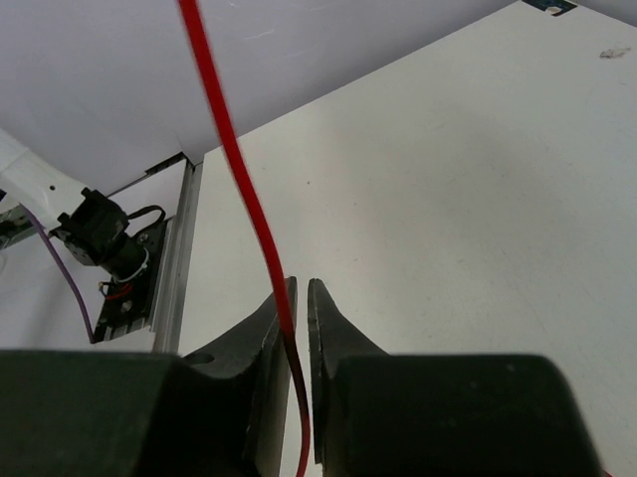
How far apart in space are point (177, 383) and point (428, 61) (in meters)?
0.760

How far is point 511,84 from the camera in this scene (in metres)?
0.549

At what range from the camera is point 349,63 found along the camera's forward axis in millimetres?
758

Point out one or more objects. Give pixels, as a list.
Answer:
- single thin red cord [235,149]

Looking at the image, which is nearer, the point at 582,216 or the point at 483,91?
the point at 582,216

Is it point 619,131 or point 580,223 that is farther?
point 619,131

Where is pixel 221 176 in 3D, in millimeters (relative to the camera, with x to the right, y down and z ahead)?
(-181, -126, 723)

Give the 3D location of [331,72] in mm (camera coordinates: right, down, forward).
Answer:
(26, -340, 765)

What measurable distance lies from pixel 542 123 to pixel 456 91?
0.156m

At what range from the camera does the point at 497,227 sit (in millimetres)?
409

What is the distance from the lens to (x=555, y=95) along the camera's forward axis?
0.497 m

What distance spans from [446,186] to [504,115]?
0.456 feet

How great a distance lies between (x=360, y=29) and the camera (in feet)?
2.355

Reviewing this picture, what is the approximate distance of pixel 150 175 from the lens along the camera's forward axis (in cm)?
85.5

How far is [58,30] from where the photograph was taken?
2.126 ft

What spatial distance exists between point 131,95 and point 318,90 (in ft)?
1.191

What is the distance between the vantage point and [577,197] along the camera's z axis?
1.285ft

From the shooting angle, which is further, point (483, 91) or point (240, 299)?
point (483, 91)
